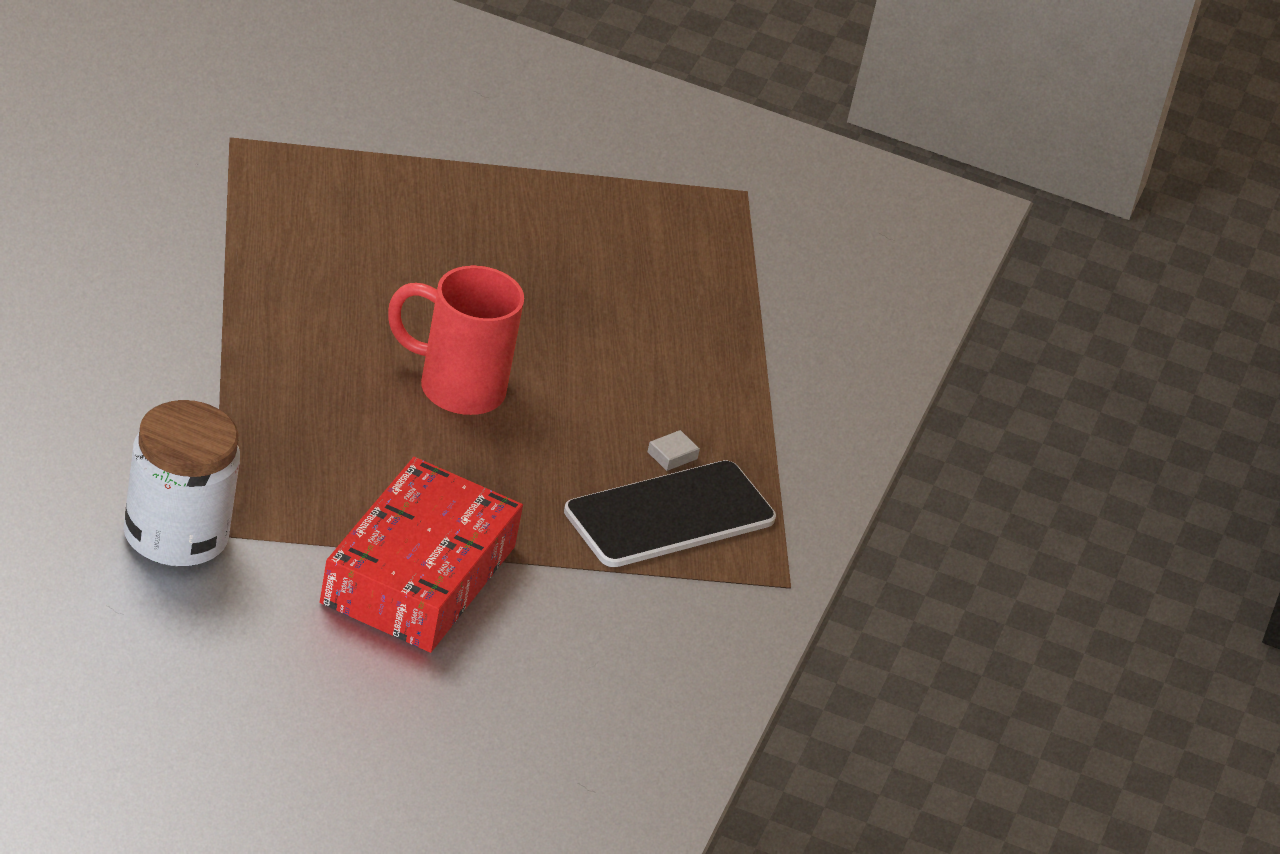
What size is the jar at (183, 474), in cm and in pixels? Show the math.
Actual span ≈ 12.1 cm
Opposite edges: (172, 565), (192, 401)
Span in pixels = √((192 - 172)² + (565 - 401)²) = 165 px
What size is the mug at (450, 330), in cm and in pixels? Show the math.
Actual span ≈ 10.9 cm
Opposite edges: (437, 405), (463, 266)
Span in pixels = √((463 - 437)² + (405 - 266)²) = 141 px
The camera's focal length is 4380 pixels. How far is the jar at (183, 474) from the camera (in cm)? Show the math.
Depth = focal length · actual span / span in pixels = 4380 · 12.1 / 165 = 321.2 cm
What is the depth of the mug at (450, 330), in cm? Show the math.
Depth = focal length · actual span / span in pixels = 4380 · 10.9 / 141 = 338.6 cm
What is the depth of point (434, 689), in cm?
315.0
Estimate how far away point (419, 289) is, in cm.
336.6
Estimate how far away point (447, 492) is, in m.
3.247
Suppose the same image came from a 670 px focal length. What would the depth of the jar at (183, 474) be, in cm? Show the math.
Depth = focal length · actual span / span in pixels = 670 · 12.1 / 165 = 49.1 cm
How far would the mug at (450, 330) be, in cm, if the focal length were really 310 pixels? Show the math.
Depth = focal length · actual span / span in pixels = 310 · 10.9 / 141 = 24.0 cm
